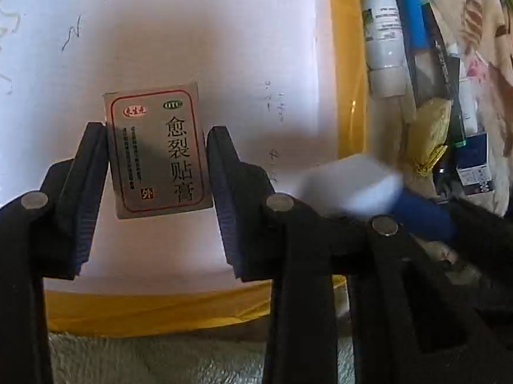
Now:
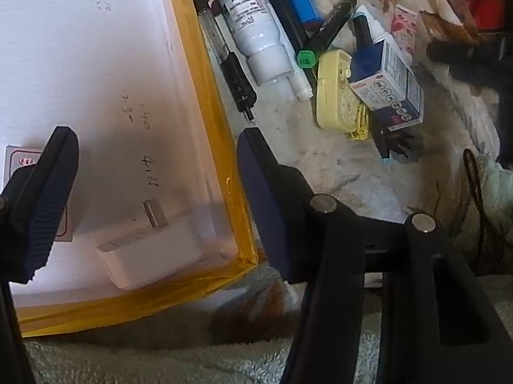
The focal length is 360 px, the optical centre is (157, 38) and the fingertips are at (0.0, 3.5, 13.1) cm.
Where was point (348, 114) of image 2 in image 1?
[430, 147]
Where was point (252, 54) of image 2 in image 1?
[377, 68]
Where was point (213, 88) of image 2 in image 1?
[361, 97]
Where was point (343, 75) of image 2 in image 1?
[443, 113]
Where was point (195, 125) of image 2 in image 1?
[329, 128]
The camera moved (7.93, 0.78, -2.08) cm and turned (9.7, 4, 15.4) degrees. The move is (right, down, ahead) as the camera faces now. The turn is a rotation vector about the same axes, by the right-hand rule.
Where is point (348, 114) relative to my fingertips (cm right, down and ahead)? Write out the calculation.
Same point in image 1: (430, 147)
Lens distortion: too large to triangulate
Estimated depth ≈ 24.3 cm
Right of the camera ≈ 14.6 cm
Down from the camera ≈ 5.8 cm
Offset = (right, down, depth) - fingertips = (14.6, 5.8, 24.3) - (0.0, 3.5, 13.1) = (14.6, 2.3, 11.2) cm
Would closing now pinch that exact spot? no
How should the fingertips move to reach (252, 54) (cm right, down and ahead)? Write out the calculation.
Same point in image 1: (377, 68)
Lens distortion: too large to triangulate
Estimated depth ≈ 25.0 cm
Right of the camera ≈ 6.8 cm
Down from the camera ≈ 1.1 cm
Offset = (right, down, depth) - fingertips = (6.8, 1.1, 25.0) - (0.0, 3.5, 13.1) = (6.8, -2.4, 11.9) cm
Would closing now pinch that exact spot? no
